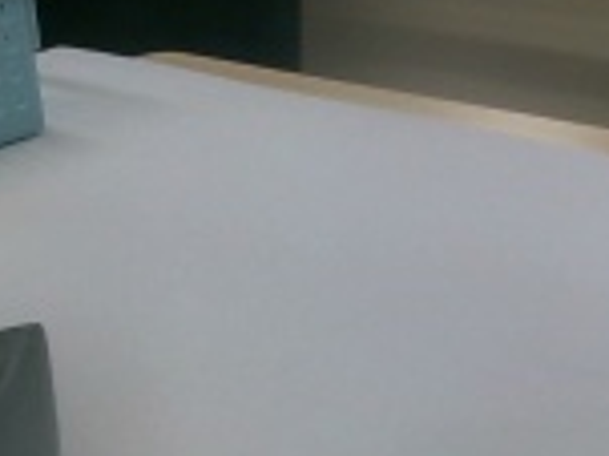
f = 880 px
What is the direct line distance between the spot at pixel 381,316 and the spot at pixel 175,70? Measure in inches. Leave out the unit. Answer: 14.5
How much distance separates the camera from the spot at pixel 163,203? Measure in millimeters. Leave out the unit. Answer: 420
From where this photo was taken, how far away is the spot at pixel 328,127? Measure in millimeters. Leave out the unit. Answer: 509
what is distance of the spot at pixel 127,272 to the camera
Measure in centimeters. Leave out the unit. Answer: 35.8
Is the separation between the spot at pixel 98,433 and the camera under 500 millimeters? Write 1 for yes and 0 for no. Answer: 1
